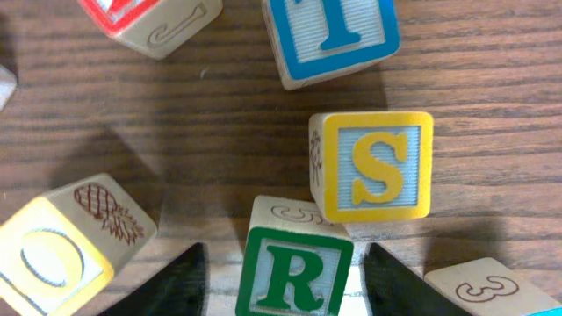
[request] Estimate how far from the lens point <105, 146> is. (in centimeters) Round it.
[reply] 10 cm from the camera.
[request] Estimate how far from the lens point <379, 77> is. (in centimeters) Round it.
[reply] 10 cm from the camera.
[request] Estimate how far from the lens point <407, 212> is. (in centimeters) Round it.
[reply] 8 cm from the camera.
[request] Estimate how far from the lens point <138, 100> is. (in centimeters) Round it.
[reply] 10 cm from the camera.
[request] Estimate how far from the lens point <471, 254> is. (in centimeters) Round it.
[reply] 11 cm from the camera.
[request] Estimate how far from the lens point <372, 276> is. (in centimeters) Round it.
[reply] 9 cm from the camera.
